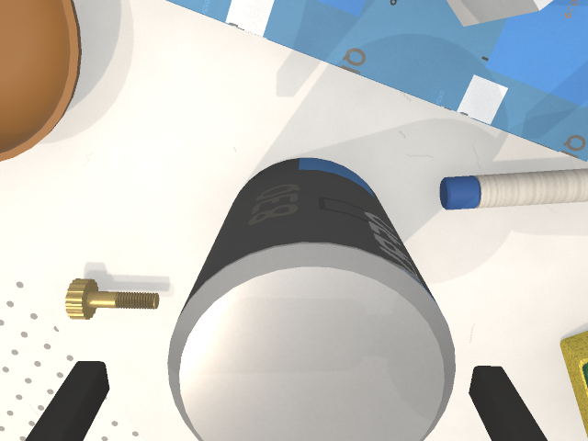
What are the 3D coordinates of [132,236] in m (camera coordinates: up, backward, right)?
(-0.008, -0.222, -0.077)

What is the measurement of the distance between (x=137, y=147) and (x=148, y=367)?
0.117 metres

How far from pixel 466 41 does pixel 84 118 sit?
0.160 metres

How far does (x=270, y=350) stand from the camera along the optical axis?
4.45 inches

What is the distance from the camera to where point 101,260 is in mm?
226

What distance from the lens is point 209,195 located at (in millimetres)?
215

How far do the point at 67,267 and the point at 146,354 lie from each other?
0.196ft

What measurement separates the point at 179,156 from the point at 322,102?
6.8 centimetres

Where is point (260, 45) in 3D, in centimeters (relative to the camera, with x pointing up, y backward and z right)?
(7.3, -19.4, -1.4)

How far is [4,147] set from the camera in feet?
0.620

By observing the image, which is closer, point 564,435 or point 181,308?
point 181,308

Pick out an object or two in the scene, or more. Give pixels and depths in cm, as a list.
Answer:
- can (310, 320): 11.0 cm
- bolt (92, 299): 21.9 cm

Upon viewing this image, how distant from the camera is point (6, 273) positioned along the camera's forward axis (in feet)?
0.754

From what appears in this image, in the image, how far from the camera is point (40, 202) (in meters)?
0.217

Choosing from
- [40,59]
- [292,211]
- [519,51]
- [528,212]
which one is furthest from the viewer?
[528,212]

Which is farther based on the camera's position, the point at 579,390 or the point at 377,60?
the point at 579,390

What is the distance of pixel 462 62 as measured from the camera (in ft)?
0.572

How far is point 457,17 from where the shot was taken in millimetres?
169
